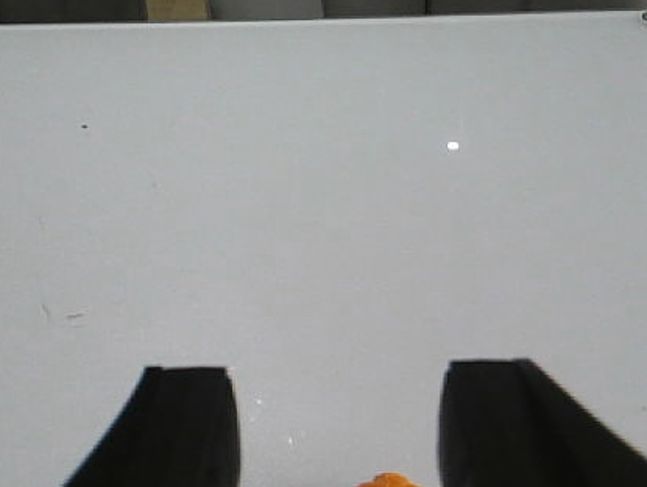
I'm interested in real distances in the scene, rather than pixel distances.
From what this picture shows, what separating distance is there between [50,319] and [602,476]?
0.469m

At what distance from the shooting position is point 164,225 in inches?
22.30

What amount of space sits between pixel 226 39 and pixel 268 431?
449mm

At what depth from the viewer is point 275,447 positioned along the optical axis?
16.89 inches

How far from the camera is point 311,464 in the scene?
420mm

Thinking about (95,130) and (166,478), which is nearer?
(166,478)

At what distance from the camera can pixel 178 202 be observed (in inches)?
23.00

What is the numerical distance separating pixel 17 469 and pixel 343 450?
179 millimetres

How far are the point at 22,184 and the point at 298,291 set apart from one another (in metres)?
0.257

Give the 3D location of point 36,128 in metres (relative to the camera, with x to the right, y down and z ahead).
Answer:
(-0.250, -0.100, 0.668)

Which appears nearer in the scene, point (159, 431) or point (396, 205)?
point (159, 431)

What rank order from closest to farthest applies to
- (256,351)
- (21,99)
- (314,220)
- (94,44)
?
1. (256,351)
2. (314,220)
3. (21,99)
4. (94,44)

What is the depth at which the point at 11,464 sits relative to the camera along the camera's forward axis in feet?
1.418

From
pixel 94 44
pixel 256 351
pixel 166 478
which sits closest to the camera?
pixel 166 478

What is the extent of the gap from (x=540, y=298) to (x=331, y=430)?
16.1 cm

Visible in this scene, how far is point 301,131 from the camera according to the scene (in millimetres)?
638

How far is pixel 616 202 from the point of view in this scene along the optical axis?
0.552 m

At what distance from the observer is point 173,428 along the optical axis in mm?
100

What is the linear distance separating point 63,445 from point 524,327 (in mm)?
279

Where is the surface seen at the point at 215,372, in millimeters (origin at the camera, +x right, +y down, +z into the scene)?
(-16, 19, 117)

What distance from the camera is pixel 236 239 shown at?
55.0cm

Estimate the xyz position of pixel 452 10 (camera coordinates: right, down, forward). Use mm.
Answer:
(152, -274, 893)

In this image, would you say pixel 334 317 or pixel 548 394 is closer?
pixel 548 394
